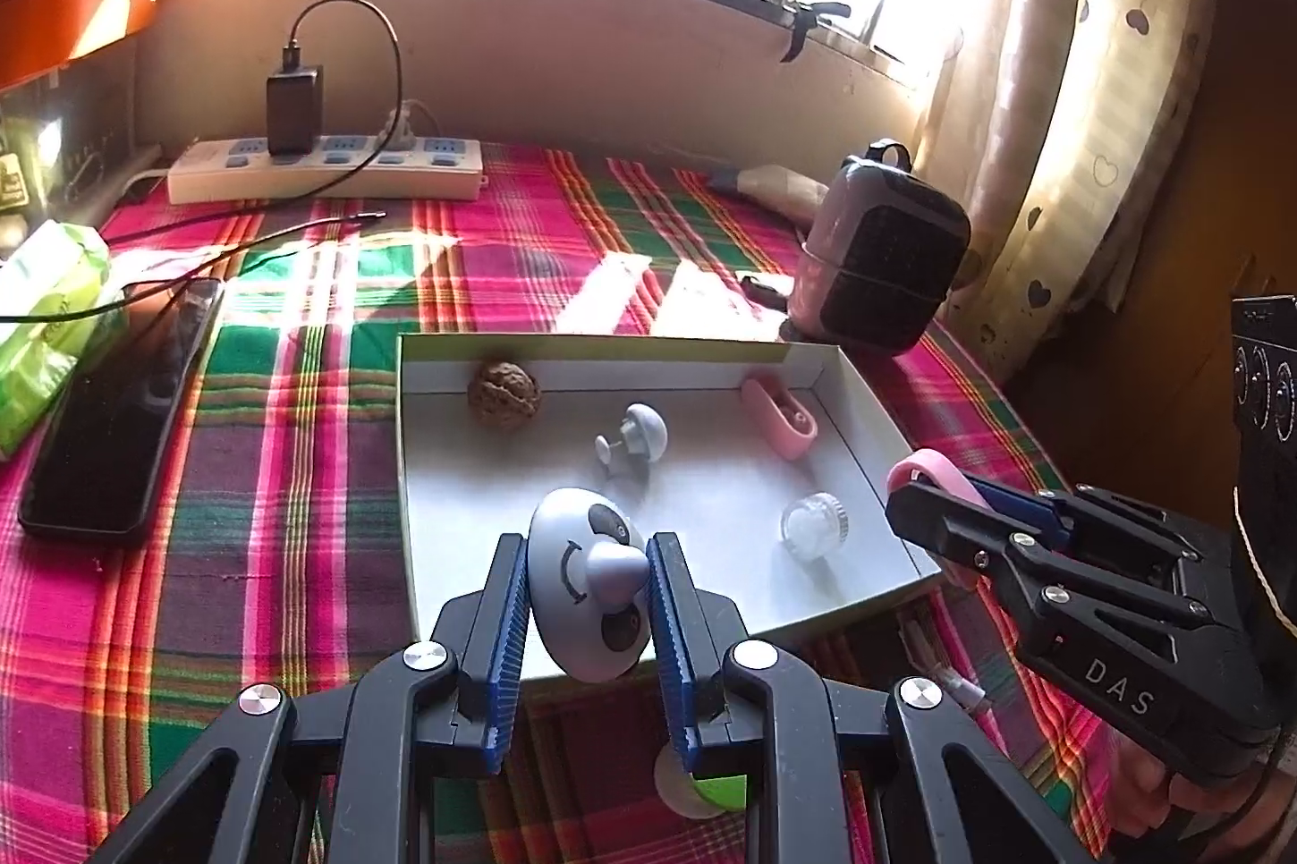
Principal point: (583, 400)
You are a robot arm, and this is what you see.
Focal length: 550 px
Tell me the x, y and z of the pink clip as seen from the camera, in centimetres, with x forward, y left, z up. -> [26.6, -9.8, -0.3]
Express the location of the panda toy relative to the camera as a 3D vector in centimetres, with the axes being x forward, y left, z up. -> [10.8, 0.0, -3.9]
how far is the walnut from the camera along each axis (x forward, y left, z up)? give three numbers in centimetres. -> [22.2, 3.3, 0.6]
